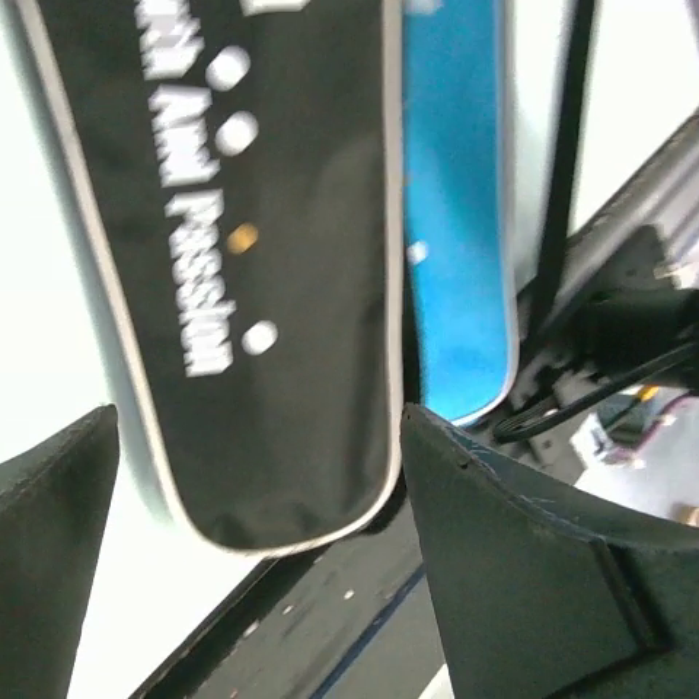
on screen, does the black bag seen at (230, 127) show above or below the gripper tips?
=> above
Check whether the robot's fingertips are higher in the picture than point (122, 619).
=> yes
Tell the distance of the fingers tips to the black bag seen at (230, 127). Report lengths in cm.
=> 12.8 centimeters
